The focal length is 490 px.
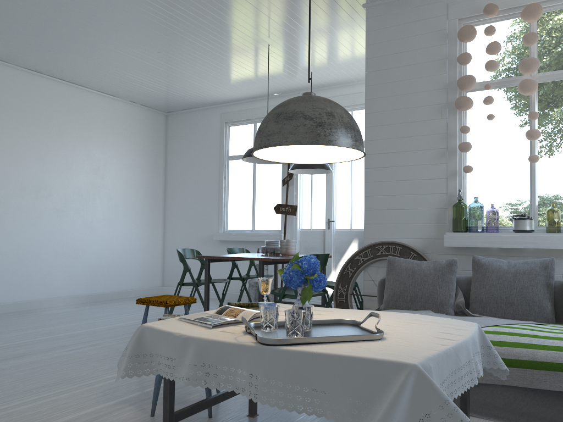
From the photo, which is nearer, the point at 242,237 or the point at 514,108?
the point at 514,108

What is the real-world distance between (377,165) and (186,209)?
5335mm

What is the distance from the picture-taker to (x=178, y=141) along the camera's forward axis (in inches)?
385

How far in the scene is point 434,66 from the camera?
16.0 feet

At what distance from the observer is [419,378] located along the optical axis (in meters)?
1.74

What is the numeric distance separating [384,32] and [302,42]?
142 cm

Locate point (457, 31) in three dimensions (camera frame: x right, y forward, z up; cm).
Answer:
(171, 475, 183)

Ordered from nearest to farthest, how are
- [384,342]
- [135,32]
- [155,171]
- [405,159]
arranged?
[384,342]
[405,159]
[135,32]
[155,171]

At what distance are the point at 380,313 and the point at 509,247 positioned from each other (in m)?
2.04

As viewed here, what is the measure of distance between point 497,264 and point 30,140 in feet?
22.3

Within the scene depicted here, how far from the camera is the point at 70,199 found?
318 inches

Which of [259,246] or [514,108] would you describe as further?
[259,246]

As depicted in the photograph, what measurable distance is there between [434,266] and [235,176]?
546 centimetres

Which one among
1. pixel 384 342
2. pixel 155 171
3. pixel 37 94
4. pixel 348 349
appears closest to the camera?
pixel 348 349

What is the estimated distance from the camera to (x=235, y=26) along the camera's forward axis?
5839mm

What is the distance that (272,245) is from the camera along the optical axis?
249 inches

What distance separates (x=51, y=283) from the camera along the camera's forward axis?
778 cm

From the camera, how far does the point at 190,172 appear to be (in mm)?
9588

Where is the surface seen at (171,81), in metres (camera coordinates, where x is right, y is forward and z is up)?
(-1.79, 7.92, 2.26)

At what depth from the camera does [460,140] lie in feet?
15.5

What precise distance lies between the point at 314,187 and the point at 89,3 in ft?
14.2

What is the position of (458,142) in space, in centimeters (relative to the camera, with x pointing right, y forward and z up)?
(172, 473, 75)

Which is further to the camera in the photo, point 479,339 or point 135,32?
point 135,32
